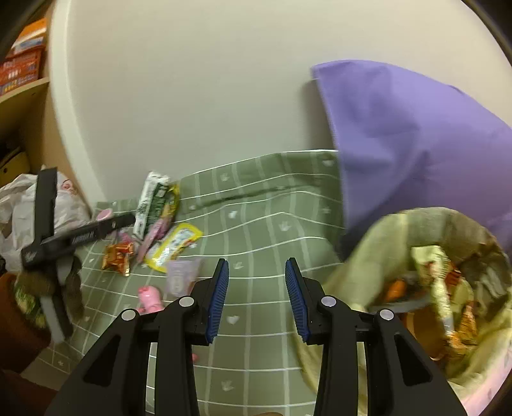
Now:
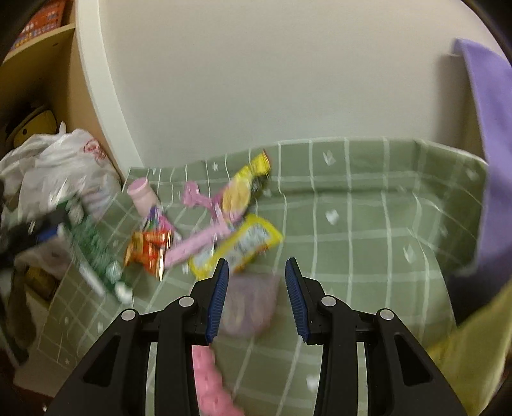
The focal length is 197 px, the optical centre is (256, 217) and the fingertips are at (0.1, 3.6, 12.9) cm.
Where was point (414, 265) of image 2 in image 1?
[291, 235]
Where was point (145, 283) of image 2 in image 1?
[117, 281]
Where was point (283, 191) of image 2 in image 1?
[204, 204]
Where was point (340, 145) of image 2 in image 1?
[230, 167]
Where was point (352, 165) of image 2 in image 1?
[240, 179]
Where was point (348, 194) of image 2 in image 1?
[244, 198]
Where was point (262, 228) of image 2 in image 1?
[188, 229]
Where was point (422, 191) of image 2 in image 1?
[298, 185]
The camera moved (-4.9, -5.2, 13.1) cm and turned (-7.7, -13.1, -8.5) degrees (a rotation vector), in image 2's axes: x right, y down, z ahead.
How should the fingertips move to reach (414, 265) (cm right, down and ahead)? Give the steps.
Match in image 1: (291, 235)
Lens distortion: too large to triangulate
Depth ≈ 16.1 cm
Right of the camera ≈ 17.6 cm
Down from the camera ≈ 5.4 cm
From the fingertips = (right, down, depth) − fingertips = (17.6, 5.4, 16.1) − (0.1, 3.6, 12.9) = (17.5, 1.8, 3.2) cm
Between the fingers? no
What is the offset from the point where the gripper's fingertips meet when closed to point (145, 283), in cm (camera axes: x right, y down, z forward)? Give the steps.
Match in image 1: (117, 281)
Lens distortion: large, but it mostly cancels out here
Without the rotation = (117, 281) rotated by (7.7, 13.1, 8.5) degrees = (174, 232)
Shift in y = 232 − 283 = -51 px
Pixels from centre = 232 − 217 = 15 px
Depth = (focal length × move down − pixels from centre × move ahead) ÷ shift = (197 × (-5.2) − 15 × 13.1) ÷ (-51) = (-1024.4 − 196.5) ÷ (-51) = -1220.9 ÷ (-51) = 23.9 cm
Right of the camera ≈ -15.9 cm
Down from the camera ≈ 9.5 cm
From the fingertips = (right, down, depth) − fingertips = (-15.9, 9.5, 23.9) − (0.1, 3.6, 12.9) = (-16.0, 5.9, 11.0) cm
Between the fingers? no
